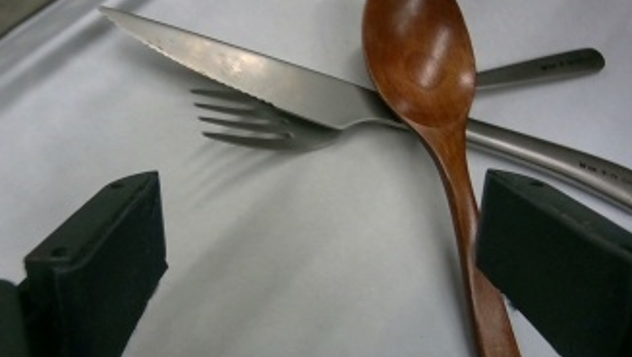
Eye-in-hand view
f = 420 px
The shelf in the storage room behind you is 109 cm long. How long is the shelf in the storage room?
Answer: The shelf in the storage room is 109 cm long.
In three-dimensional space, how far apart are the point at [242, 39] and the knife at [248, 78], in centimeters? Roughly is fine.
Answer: 3 cm.
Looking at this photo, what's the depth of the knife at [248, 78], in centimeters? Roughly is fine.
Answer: 15 cm.
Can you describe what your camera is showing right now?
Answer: A serrated metal knife, a metal fork and a brown wooden spoon lie crossed over one another on a pale surface, with my dark gripper fingers at either side.
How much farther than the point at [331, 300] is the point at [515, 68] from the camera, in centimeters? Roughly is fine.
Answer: 4 cm.
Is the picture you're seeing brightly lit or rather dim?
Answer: It is rather dim, with soft shadows on the pale surface.
